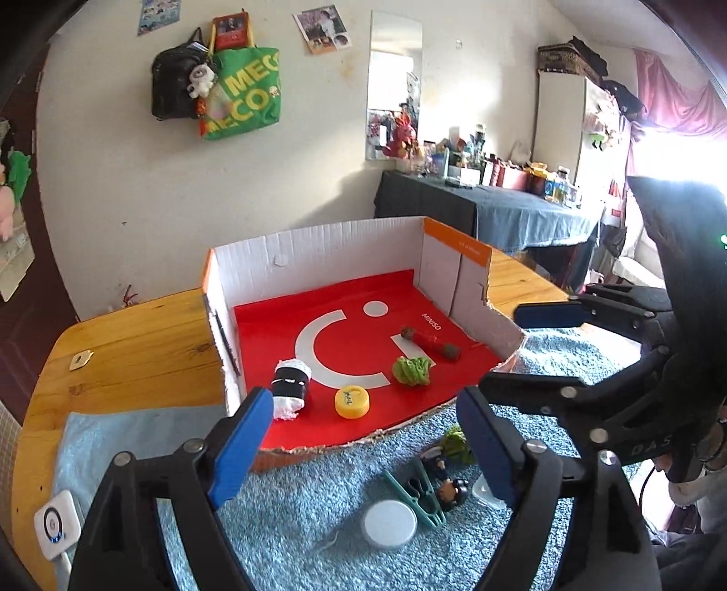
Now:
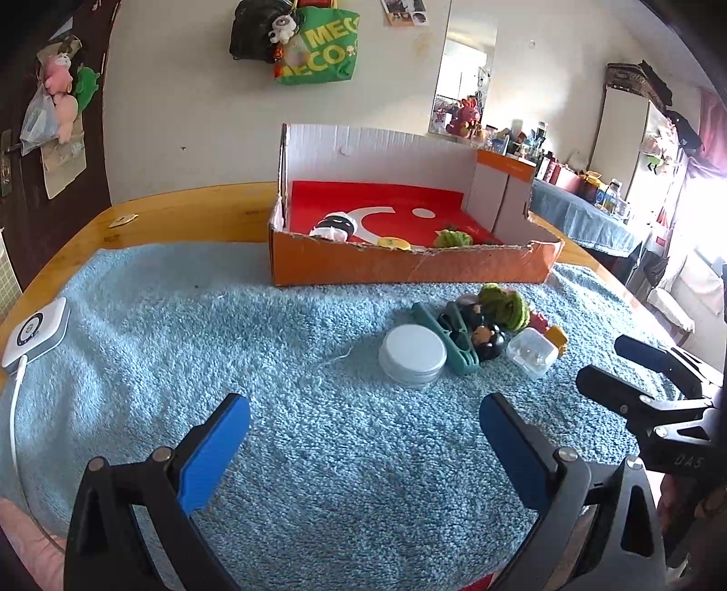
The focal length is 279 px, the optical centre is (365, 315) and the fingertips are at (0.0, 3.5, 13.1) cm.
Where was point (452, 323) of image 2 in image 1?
[419, 485]
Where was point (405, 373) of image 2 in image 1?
[385, 546]
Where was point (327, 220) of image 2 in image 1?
[280, 380]
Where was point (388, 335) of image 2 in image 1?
[365, 517]
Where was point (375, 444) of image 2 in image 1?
out of view
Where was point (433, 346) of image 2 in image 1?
[404, 520]
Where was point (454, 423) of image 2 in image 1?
[430, 570]
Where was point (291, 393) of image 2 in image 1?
[303, 576]
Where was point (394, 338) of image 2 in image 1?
[371, 521]
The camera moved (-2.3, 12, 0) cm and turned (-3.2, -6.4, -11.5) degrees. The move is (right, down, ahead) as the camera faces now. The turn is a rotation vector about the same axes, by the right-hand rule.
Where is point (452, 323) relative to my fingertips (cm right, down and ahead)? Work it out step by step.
In image 1: (419, 485)
Lens distortion: too large to triangulate
Estimated depth ~ 18.0 cm
Right of the camera ~ 5.8 cm
Down from the camera ~ 0.5 cm
From the fingertips = (right, down, depth) - fingertips = (5.8, 0.5, 18.0) - (0.0, 3.5, 13.1) = (5.8, -3.0, 4.9) cm
Between the fingers? no
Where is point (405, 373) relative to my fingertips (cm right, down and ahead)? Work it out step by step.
In image 1: (385, 546)
Lens distortion: too large to triangulate
Estimated depth ~ 15.0 cm
Right of the camera = (x - centre x) * depth / focal length = (405 - 365) * 15.0 / 279 = 2.2 cm
Down from the camera = (y - centre y) * depth / focal length = (373 - 315) * 15.0 / 279 = 3.1 cm
From the fingertips = (right, down, depth) - fingertips = (2.2, 3.1, 15.0) - (0.0, 3.5, 13.1) = (2.2, -0.4, 1.9) cm
Between the fingers? no
